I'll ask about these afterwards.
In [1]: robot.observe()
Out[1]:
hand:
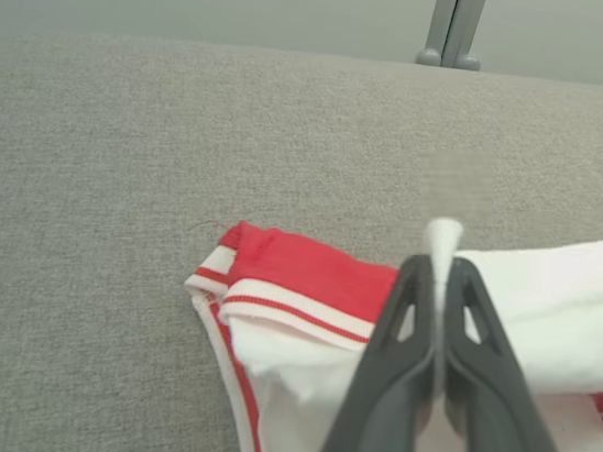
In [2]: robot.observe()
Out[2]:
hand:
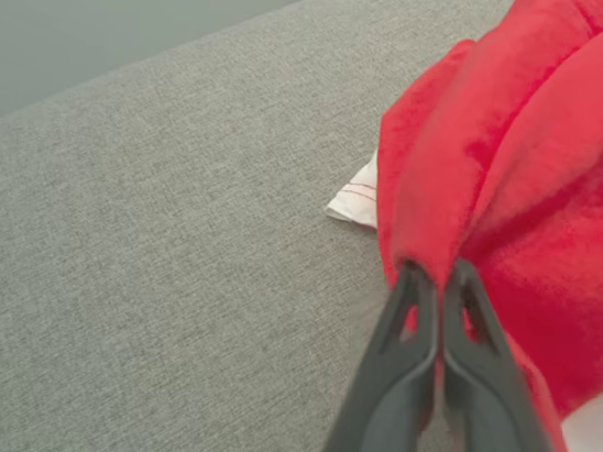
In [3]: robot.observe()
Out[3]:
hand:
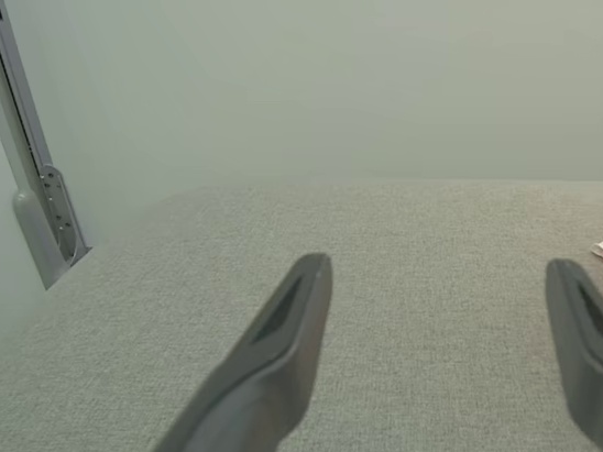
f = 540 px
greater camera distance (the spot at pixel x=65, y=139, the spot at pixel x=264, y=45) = spot at pixel x=65, y=139
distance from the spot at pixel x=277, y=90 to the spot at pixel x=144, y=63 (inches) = 8.2
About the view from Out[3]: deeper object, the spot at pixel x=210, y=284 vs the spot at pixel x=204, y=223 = spot at pixel x=204, y=223
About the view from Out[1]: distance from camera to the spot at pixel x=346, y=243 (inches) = 10.3
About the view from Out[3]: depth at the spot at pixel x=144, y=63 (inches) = 36.1
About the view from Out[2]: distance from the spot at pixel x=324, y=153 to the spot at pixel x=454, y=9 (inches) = 5.6
